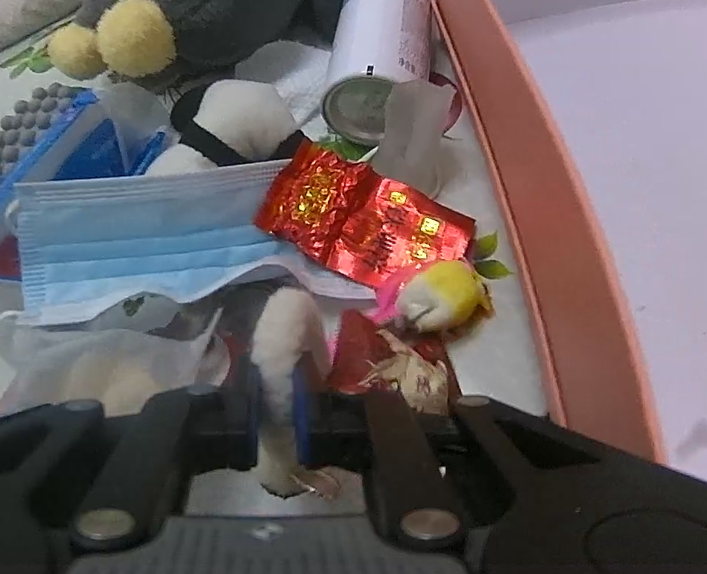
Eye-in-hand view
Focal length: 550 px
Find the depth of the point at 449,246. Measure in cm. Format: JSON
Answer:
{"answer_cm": 26.4}
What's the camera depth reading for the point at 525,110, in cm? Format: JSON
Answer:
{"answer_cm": 16.5}
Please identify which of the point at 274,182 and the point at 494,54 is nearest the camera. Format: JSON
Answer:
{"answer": "point at 494,54"}
